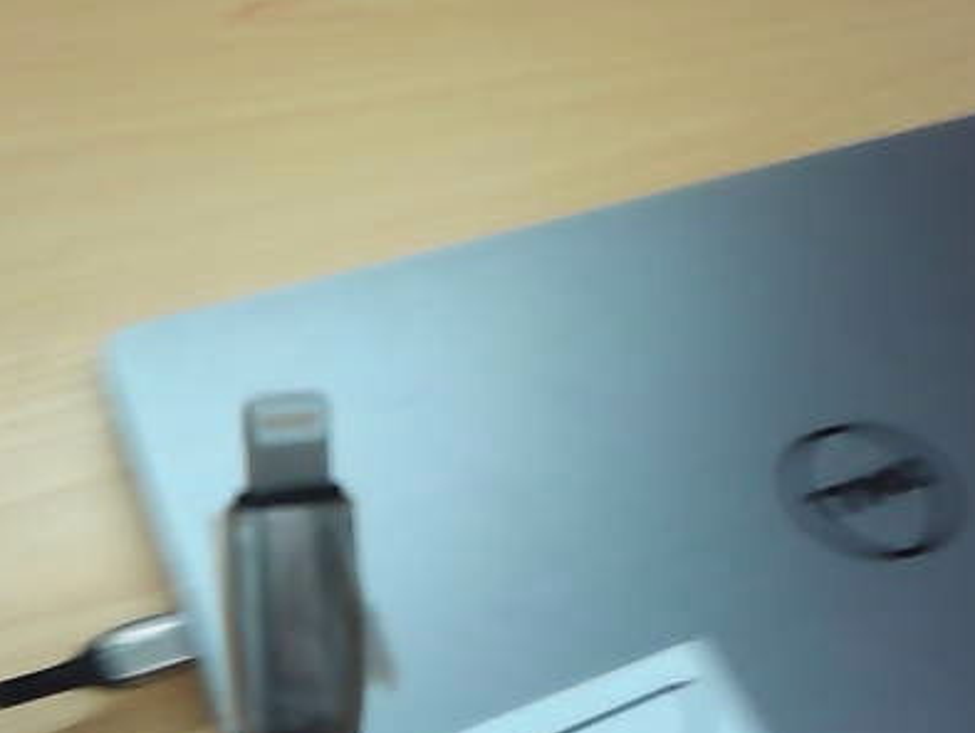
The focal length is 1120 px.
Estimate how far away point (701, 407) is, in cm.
28.7
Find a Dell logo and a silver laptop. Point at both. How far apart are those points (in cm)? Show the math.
Dell logo: pixel (862, 484), depth ≈ 27.7 cm
Silver laptop: pixel (850, 414), depth ≈ 29.1 cm
Offset across the image ≈ 1.7 cm
Depth offset = 29.1 - 27.7 = 1.4 cm
Total distance = √(offset across the image² + depth offset²) = √(1.7² + 1.4²) = 2.2 cm
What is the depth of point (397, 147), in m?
0.374
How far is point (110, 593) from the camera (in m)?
0.259
